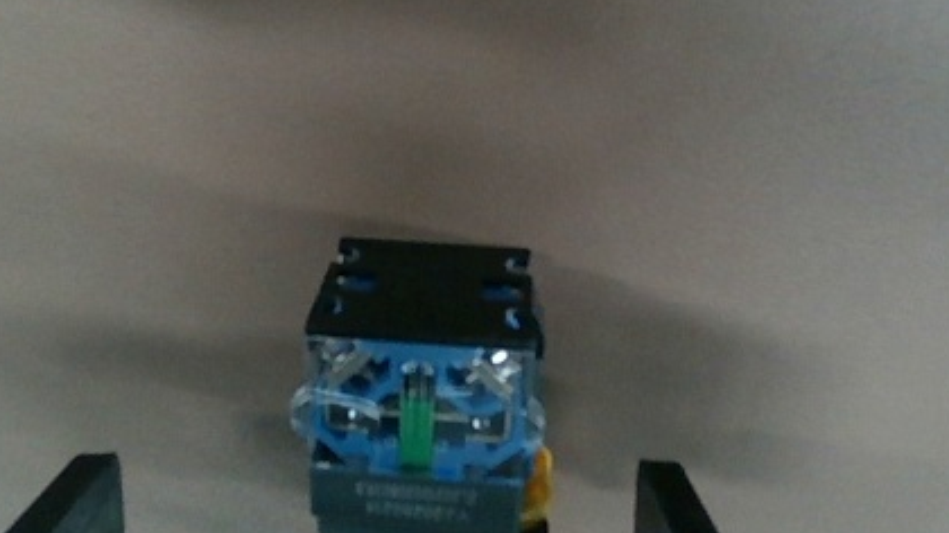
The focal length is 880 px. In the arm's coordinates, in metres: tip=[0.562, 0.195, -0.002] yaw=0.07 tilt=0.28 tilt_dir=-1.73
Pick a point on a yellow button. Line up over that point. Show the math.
Yellow button: at (423, 486)
Where the gripper would land: (386, 479)
Gap right in the image ≈ 0.010 m
Gap up in the image ≈ 0.022 m
Image right, in the arm's axes = (cos(yaw), sin(yaw)) = (cos(0.07), sin(0.07)) = (0.998, 0.070)
Image up, in the arm's axes = (-sin(yaw), cos(yaw)) = (-0.070, 0.998)
Move = gap right × image right + gap up × image up = 0.010 × (0.998, 0.070) + 0.022 × (-0.070, 0.998) = (0.008, 0.023) m
New position = tip + move = (0.562, 0.195) + (0.008, 0.023) = (0.570, 0.218) m
Distance to move = √(0.008² + 0.023²) = 0.024 m
Lined up already (within 0.02 m)? 0.024 ≥ 0.02, so no
